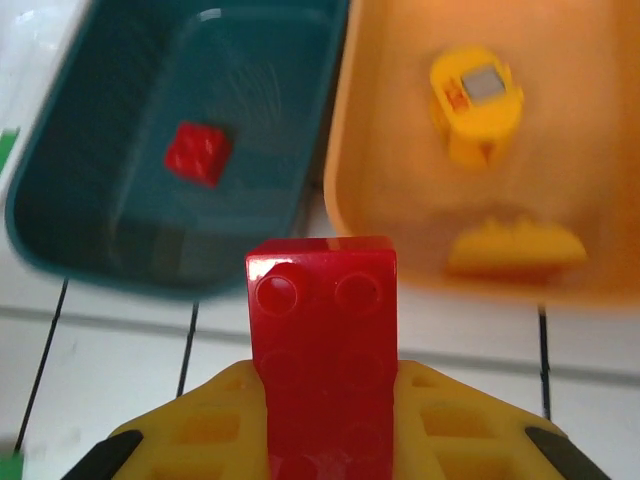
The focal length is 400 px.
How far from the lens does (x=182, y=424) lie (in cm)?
6.5

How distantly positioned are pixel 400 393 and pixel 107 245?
9.64 inches

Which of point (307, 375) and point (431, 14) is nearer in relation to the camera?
point (307, 375)

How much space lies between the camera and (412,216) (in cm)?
23.5

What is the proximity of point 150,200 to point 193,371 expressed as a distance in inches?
4.68

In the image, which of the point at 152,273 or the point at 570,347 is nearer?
the point at 570,347

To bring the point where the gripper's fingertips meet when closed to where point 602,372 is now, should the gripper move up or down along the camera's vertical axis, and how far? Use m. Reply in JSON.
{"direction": "down", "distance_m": 0.030}

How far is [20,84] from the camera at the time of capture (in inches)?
12.99

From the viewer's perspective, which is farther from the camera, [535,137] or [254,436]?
[535,137]

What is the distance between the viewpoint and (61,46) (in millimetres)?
333

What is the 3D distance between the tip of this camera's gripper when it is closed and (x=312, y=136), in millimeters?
129

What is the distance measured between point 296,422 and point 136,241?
23.2 centimetres

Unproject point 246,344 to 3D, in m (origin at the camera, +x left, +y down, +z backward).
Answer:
(0.043, 0.059, -0.233)

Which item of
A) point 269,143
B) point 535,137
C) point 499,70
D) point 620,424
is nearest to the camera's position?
point 620,424

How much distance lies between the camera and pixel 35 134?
223mm

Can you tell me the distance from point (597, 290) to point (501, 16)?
0.620 feet

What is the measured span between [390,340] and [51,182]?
23.6 cm

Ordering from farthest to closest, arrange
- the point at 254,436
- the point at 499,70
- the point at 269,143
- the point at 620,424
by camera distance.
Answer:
the point at 269,143 > the point at 499,70 > the point at 620,424 > the point at 254,436

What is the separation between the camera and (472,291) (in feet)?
0.572

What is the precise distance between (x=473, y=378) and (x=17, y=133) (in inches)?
14.83

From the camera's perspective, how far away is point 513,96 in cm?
20.9

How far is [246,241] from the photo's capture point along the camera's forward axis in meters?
0.250

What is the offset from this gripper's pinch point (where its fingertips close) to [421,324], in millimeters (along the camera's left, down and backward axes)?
(-54, 10, -126)

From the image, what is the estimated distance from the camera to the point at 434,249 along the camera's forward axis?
0.227 meters

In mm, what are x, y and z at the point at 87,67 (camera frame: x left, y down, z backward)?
(146, -111, -245)

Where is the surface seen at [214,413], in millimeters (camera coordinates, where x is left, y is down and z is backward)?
(18, 29, -68)

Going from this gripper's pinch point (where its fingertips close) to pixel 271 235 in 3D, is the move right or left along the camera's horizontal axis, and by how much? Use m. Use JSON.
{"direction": "left", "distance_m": 0.032}
